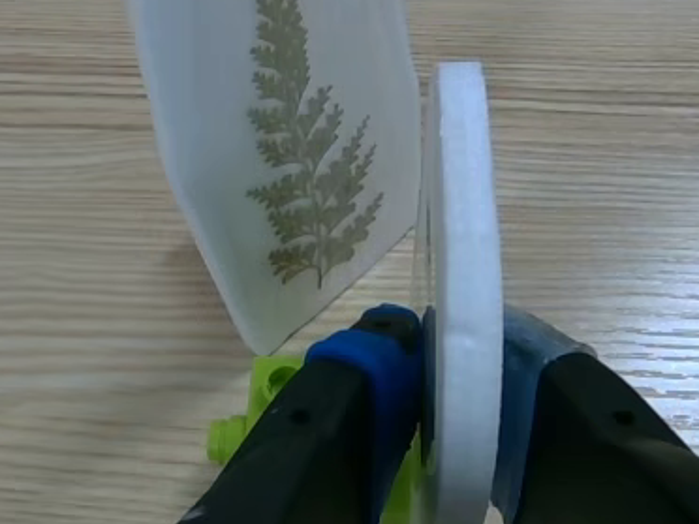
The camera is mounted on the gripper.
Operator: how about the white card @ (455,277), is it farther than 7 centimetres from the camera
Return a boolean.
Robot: True
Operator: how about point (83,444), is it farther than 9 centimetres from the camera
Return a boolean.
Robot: True
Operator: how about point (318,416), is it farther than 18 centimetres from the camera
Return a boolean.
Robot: False
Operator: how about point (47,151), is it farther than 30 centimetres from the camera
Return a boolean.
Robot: False
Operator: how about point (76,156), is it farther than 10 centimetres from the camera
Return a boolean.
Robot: True
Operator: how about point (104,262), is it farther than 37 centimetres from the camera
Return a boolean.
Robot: False
